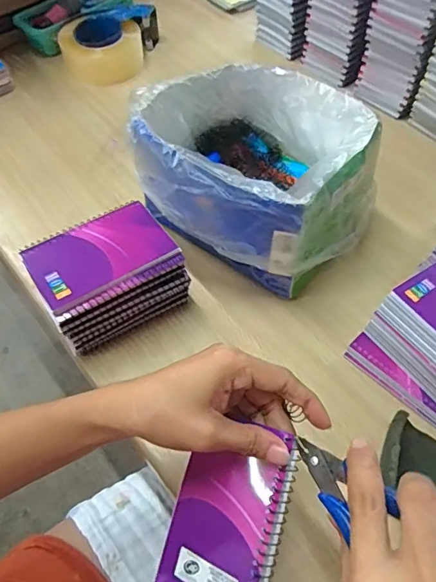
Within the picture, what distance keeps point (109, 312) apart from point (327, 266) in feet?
0.845

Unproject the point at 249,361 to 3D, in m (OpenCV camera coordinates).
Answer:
(0.020, 0.045, 0.298)

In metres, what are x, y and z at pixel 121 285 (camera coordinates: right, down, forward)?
(-0.089, -0.005, 0.430)

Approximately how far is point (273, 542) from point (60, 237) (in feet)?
1.067

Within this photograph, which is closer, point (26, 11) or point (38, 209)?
point (38, 209)

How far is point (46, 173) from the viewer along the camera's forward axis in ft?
2.223

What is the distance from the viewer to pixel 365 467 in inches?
9.88

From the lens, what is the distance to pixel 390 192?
0.609m

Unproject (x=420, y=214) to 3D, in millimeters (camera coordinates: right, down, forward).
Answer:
(260, -99, 601)

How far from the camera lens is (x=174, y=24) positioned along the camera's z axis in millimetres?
905

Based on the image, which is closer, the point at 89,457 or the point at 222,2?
the point at 222,2

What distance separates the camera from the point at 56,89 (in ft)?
2.550

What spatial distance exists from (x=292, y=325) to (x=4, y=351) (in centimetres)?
135.6

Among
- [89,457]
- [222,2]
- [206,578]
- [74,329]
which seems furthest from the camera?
[89,457]

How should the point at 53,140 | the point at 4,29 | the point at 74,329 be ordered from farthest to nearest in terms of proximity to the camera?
the point at 4,29, the point at 53,140, the point at 74,329

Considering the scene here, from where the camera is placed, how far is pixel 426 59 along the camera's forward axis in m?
0.633

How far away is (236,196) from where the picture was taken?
0.417 metres

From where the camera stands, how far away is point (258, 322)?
50.4cm

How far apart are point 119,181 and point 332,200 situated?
33.3cm

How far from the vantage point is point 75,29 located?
77.5 cm

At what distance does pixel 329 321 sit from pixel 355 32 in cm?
46.5

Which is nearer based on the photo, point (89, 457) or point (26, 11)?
point (26, 11)

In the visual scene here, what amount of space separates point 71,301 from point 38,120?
0.468 m
